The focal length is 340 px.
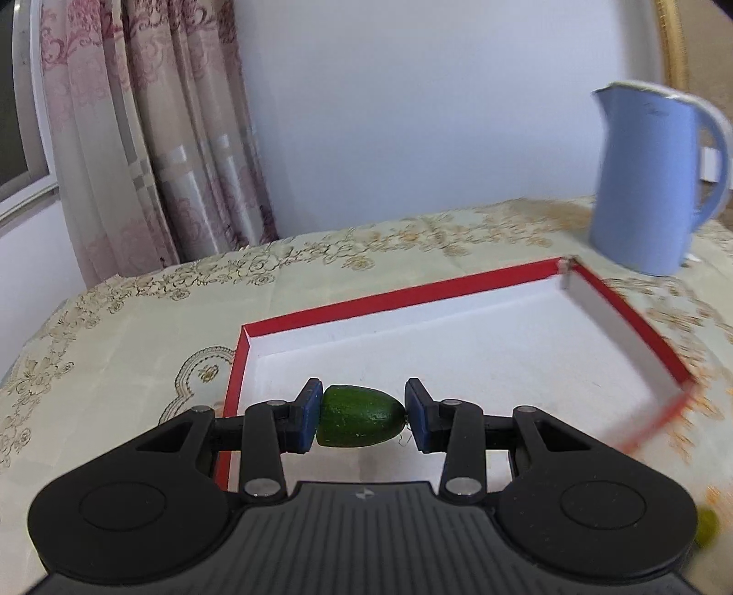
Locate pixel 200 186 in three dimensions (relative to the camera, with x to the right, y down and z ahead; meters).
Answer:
(-0.398, -0.286, 0.733)

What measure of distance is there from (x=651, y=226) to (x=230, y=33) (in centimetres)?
125.7

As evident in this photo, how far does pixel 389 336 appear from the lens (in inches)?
11.42

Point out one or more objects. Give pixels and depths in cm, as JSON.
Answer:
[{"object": "small dark-green oval fruit", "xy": [360, 417], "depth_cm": 13.3}]

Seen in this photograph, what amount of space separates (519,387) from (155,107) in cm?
85.0

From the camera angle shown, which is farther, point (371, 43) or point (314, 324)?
point (371, 43)

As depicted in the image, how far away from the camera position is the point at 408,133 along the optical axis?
3.102 feet

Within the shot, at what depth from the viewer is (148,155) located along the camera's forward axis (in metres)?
0.62

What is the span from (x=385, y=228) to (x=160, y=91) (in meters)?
0.62

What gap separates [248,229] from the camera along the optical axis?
1.00 meters

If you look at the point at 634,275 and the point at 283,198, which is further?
the point at 283,198

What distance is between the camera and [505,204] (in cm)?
53.3

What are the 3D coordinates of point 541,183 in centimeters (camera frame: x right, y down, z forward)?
(54.3, -37.0, 90.5)

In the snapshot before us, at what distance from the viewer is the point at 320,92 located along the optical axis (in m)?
0.94

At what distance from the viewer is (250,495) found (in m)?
0.06

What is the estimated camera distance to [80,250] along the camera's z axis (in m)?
0.63

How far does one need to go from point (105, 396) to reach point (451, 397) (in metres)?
0.33

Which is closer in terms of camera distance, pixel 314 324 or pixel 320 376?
pixel 320 376
